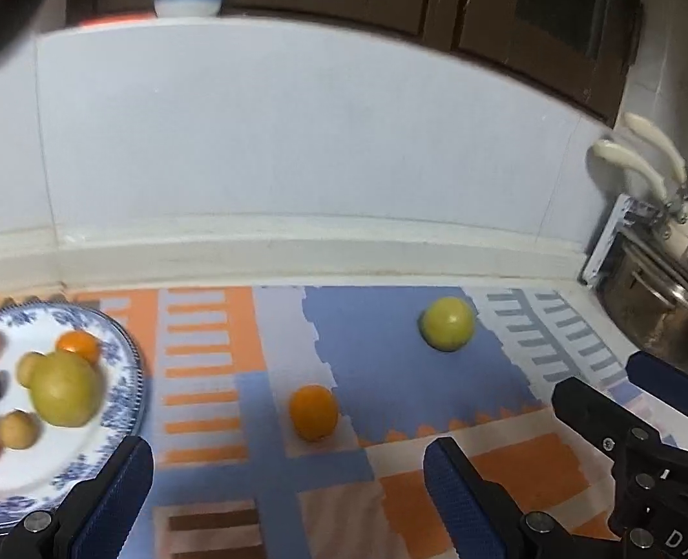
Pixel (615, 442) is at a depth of 10.4 centimetres.
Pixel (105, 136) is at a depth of 27.9 centimetres.
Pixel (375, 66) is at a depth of 32.3 centimetres.
